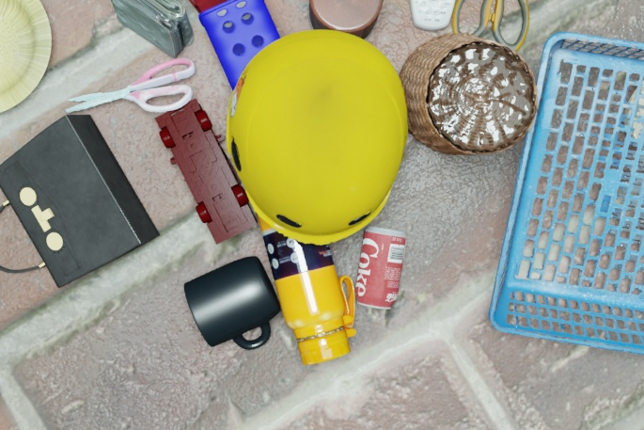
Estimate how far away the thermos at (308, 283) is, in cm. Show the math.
Edge pixels: (261, 221), (304, 364)
Real size across the view ≈ 18.2 cm
Size in the image = √((304 − 261)² + (364 − 221)²) = 149 px
Focal length ≈ 860 px
Distance = focal length × real size ÷ size in the image = 860 × 18.2 ÷ 149 = 105.0 cm
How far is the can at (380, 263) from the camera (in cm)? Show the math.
Edge pixels: (387, 228), (374, 307)
Real size across the view ≈ 10.0 cm
Size in the image = √((387 − 374)² + (307 − 228)²) = 80 px
Distance = focal length × real size ÷ size in the image = 860 × 10.0 ÷ 80 = 107.5 cm
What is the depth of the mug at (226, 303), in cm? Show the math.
Edge pixels: (217, 267), (254, 349)
Real size across the view ≈ 10.9 cm
Size in the image = √((254 − 217)² + (349 − 267)²) = 90 px
Distance = focal length × real size ÷ size in the image = 860 × 10.9 ÷ 90 = 104.2 cm
